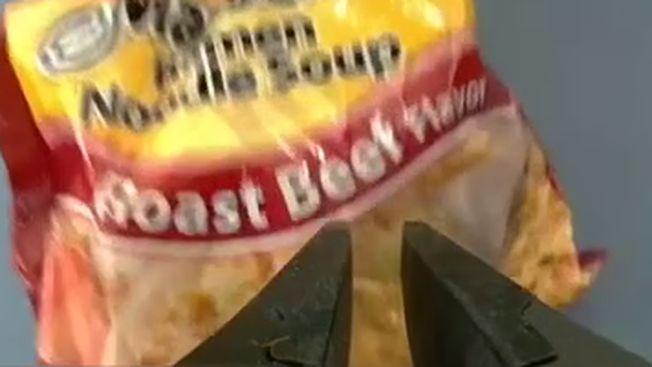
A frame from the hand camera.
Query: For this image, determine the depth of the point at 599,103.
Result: About 16.3 cm.
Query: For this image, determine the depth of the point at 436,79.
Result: About 11.5 cm.
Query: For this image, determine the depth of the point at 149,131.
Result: About 11.4 cm.
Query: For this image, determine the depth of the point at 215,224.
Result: About 11.0 cm.
